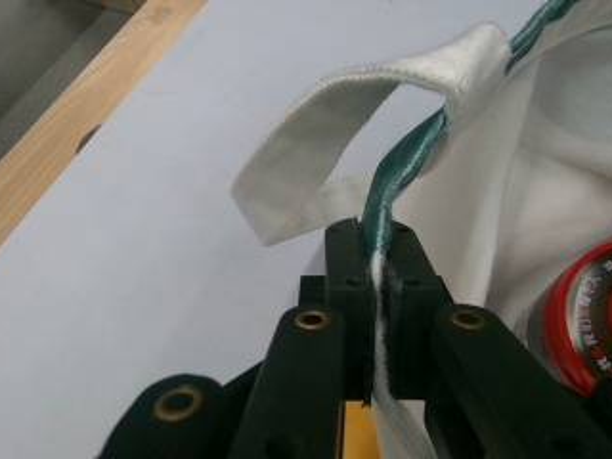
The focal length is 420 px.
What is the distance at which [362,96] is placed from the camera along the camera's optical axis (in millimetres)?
96

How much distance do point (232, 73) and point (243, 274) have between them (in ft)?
0.55

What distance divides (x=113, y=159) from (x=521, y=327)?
0.29 meters

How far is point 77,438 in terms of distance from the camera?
230 millimetres

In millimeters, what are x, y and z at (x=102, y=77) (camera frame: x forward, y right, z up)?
(389, -187, 140)

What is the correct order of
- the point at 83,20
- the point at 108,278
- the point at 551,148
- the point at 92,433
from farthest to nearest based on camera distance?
the point at 83,20 → the point at 108,278 → the point at 92,433 → the point at 551,148

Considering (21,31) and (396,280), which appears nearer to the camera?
(396,280)

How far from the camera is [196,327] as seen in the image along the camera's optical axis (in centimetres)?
24.2

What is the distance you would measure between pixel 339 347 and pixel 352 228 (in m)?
0.05

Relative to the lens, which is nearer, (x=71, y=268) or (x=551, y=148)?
(x=551, y=148)

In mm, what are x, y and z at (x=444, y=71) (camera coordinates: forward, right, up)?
(81, 28, 31)

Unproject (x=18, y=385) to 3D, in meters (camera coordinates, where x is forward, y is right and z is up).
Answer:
(0.252, -0.171, -0.093)

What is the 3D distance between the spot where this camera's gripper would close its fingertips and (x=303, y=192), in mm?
44

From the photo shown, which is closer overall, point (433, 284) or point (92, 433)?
point (433, 284)

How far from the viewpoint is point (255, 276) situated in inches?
9.76

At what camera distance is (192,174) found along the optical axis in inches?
11.45

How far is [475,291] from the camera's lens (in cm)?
14.7

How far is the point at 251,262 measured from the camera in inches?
9.92

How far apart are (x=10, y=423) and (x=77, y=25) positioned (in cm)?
156.5

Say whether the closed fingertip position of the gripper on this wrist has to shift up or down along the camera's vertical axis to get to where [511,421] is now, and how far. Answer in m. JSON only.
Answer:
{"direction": "down", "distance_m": 0.016}

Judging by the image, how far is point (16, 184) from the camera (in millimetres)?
353

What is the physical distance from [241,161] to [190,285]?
91mm

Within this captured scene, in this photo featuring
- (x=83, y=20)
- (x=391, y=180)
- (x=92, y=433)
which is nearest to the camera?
(x=391, y=180)

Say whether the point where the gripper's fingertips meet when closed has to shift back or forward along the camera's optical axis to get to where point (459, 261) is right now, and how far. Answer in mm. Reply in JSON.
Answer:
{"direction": "forward", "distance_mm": 44}

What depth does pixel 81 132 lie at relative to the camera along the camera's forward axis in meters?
0.36

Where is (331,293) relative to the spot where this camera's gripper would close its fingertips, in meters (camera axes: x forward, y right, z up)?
(-0.033, -0.009, -0.005)

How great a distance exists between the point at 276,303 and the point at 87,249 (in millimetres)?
141
